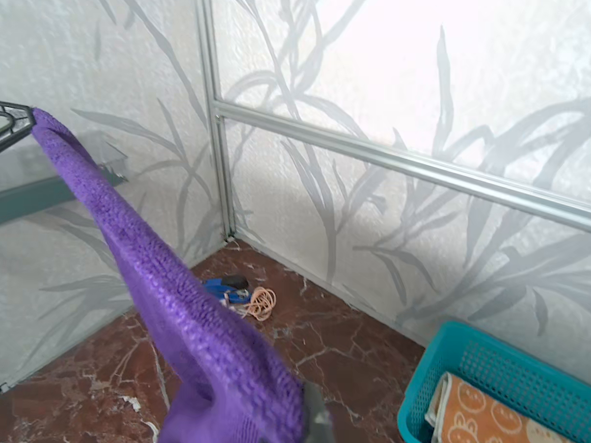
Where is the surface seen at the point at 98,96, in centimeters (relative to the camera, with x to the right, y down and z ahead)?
(-41.8, -24.9, 69.3)

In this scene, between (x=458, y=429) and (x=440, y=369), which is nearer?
(x=458, y=429)

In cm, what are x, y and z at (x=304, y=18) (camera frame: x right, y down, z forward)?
(1.7, -38.0, 64.9)

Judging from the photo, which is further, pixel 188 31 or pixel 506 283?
pixel 188 31

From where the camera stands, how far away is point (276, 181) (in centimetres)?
90.1

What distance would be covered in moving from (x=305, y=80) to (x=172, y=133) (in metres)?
0.379

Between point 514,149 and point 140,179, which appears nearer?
point 514,149

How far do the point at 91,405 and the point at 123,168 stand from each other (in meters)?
0.440

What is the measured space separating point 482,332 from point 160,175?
2.670ft

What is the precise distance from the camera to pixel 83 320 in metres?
0.840

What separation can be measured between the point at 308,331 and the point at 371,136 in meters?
0.433

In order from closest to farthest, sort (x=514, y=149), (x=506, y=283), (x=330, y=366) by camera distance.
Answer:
(x=514, y=149), (x=506, y=283), (x=330, y=366)

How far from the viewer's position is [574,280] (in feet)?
1.782

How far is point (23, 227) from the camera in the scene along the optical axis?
0.673 metres

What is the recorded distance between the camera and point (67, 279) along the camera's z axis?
77.7 centimetres

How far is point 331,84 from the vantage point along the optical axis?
2.205ft

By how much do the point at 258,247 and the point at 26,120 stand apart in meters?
0.813

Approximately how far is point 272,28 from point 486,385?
0.808 metres

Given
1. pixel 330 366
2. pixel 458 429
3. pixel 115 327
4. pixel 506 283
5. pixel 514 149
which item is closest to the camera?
pixel 514 149

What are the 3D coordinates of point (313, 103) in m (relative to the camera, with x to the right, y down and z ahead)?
(0.038, -0.243, 0.720)

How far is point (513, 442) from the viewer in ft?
1.858

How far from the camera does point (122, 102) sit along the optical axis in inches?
28.93

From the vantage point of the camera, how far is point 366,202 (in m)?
0.742
